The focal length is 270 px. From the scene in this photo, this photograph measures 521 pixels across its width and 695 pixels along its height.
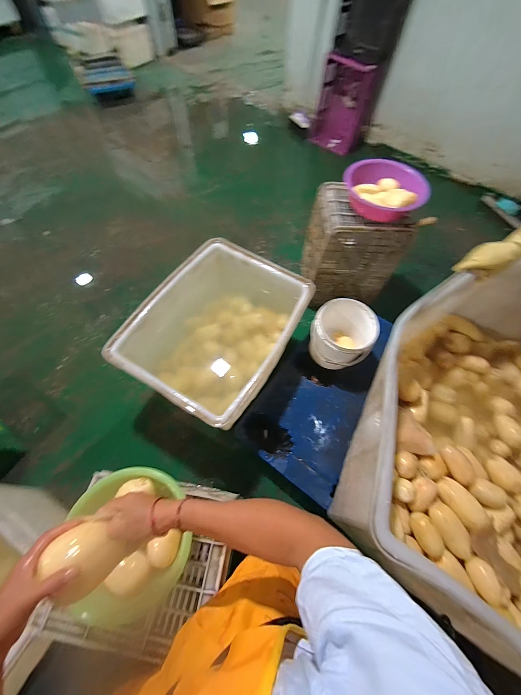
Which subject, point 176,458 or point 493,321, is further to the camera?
point 176,458

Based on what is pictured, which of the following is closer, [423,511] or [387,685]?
[387,685]

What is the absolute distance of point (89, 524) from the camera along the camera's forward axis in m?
0.400

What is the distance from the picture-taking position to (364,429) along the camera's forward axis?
0.910 meters

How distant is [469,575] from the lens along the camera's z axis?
77.5cm

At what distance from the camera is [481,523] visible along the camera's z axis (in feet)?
2.626

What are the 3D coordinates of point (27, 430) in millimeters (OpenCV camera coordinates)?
(-1182, 422, 1369)

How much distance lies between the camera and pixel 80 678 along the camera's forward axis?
3.082 feet

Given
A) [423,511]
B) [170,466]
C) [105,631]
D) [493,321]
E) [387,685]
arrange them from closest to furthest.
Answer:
[387,685], [105,631], [423,511], [493,321], [170,466]

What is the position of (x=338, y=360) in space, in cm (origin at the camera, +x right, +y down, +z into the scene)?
(38.3, 6.4, 131.9)

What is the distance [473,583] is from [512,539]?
0.249 meters

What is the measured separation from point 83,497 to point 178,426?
0.933 m

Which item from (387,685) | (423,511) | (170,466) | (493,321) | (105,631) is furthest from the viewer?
(170,466)

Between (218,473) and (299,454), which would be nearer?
(299,454)

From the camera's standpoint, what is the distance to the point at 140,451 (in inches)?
58.04

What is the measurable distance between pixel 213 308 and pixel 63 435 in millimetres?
998

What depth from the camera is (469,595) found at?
489 millimetres

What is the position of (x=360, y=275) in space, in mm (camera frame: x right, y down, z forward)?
(560, -403, 1507)

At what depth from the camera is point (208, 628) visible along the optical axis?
15.58 inches

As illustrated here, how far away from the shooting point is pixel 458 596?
19.34 inches

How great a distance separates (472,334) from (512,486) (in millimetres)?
604

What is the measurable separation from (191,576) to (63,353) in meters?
1.408

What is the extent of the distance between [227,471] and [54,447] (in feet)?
2.919
